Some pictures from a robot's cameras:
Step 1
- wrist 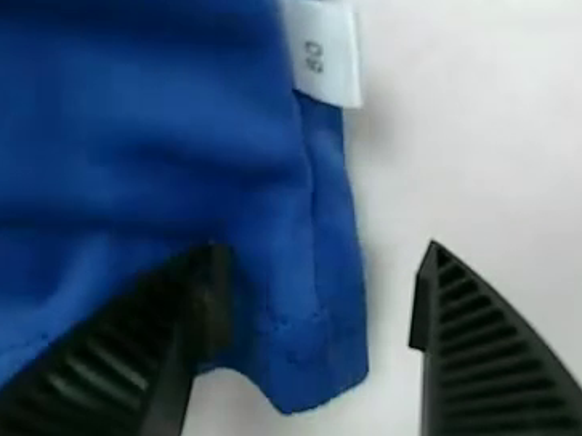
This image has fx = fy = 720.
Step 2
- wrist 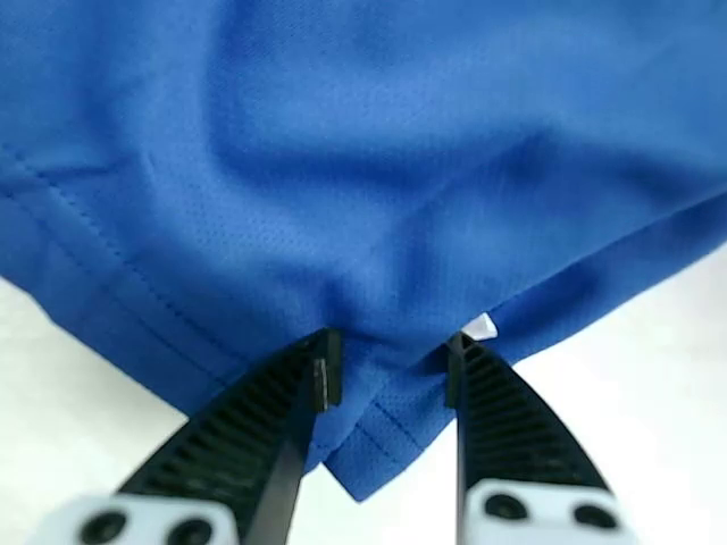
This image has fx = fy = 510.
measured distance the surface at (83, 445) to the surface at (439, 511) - 11.4 centimetres
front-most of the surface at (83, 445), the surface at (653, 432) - the surface at (83, 445)
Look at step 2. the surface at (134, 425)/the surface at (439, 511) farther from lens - the surface at (439, 511)
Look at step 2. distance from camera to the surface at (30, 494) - 14.9 centimetres
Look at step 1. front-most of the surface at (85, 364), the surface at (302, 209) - the surface at (85, 364)
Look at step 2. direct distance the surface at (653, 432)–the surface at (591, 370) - 3.6 centimetres
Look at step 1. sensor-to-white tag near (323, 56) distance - 12.0 centimetres
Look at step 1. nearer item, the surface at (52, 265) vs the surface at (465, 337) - the surface at (465, 337)
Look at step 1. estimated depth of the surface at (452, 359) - 10.2 centimetres
